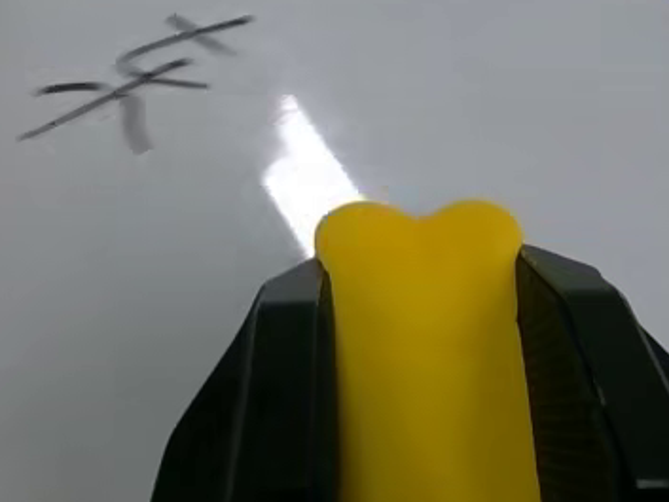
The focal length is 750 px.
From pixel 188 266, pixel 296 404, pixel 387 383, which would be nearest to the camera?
pixel 296 404

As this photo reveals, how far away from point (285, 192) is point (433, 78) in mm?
38

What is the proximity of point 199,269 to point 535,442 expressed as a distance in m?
0.070

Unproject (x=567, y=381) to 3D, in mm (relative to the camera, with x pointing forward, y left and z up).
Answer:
(75, -23, -13)

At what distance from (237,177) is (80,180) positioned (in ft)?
0.100

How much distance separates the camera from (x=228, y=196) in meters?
0.140

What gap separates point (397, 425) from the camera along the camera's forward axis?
0.087 m

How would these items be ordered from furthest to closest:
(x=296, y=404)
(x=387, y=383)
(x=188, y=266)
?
1. (x=188, y=266)
2. (x=387, y=383)
3. (x=296, y=404)

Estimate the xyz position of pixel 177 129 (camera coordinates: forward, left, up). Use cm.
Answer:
(14.6, 3.1, 2.4)

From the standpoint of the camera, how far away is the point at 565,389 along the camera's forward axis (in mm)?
76

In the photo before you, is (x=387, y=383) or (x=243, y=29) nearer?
(x=387, y=383)

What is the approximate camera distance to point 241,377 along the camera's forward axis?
0.243ft

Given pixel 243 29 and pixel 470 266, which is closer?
pixel 470 266

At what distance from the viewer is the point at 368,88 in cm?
14.7

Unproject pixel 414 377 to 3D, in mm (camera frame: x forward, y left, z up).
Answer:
(91, -10, -15)

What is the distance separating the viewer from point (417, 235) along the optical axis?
0.337 ft

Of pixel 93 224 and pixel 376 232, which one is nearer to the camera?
pixel 376 232

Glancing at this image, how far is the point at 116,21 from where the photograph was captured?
0.158 m

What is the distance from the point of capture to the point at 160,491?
6.4 centimetres

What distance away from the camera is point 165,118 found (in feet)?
0.484

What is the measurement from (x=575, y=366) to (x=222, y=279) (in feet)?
0.243

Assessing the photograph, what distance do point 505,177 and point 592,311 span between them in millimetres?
62

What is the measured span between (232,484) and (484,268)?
0.049m
